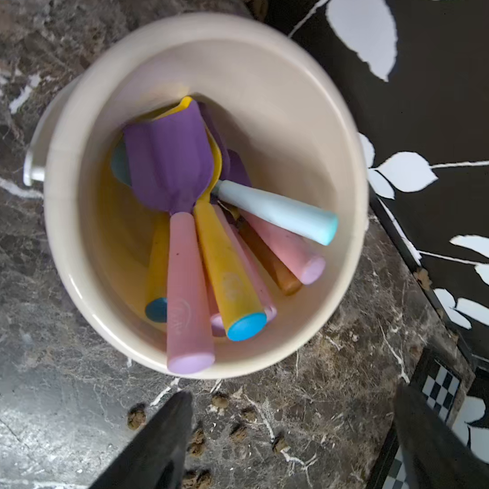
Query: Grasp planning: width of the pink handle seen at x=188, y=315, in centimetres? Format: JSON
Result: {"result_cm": 2}
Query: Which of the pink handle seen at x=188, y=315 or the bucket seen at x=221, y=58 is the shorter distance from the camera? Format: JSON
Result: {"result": "pink handle"}
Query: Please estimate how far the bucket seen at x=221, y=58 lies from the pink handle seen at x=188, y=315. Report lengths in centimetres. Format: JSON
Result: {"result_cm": 16}
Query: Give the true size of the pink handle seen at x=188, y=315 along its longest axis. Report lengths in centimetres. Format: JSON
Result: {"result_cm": 10}
